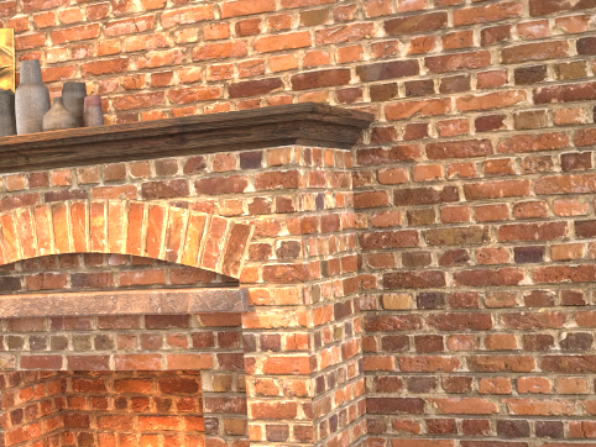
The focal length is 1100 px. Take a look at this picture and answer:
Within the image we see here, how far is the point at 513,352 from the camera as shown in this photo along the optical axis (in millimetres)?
3913

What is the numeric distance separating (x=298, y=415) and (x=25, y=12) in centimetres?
217

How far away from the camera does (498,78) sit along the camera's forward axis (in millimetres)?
3907

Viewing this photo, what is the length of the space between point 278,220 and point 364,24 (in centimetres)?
90

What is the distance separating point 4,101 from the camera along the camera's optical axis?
4423 millimetres

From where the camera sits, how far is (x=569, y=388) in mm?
3845

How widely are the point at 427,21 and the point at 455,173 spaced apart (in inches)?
21.8

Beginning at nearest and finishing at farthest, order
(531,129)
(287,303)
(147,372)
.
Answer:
(287,303) < (531,129) < (147,372)

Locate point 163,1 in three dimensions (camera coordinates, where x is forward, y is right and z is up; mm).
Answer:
(4388, -536, 883)

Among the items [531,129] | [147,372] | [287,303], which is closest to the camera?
[287,303]

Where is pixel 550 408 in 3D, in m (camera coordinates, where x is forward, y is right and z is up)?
(3.87, 0.88, -0.65)

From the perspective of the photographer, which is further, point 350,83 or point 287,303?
point 350,83

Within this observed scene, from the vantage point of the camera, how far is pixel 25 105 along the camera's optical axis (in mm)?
4348

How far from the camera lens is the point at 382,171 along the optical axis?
4074mm

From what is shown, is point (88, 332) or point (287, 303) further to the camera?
point (88, 332)

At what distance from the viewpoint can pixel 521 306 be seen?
3.90m

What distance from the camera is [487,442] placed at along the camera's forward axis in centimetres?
396

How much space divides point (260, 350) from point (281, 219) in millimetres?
448

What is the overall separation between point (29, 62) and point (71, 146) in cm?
69

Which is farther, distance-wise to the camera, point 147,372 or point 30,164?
point 147,372

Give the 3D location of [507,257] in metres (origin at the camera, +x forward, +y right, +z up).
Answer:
(3.91, 0.73, -0.12)

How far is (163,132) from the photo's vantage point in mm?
3702

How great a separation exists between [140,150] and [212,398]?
35.9 inches
